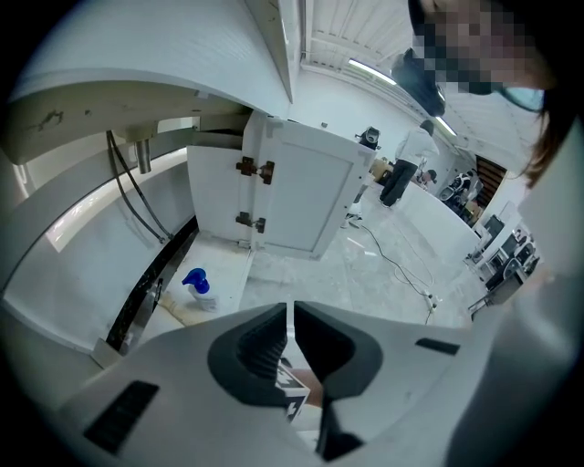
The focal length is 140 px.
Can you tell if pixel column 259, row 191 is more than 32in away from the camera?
No.
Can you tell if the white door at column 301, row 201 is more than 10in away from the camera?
Yes.
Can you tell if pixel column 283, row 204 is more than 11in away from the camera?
Yes.
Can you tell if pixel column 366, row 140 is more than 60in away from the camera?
Yes.
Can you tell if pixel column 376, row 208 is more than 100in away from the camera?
No.
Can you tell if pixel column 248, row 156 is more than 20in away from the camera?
No.
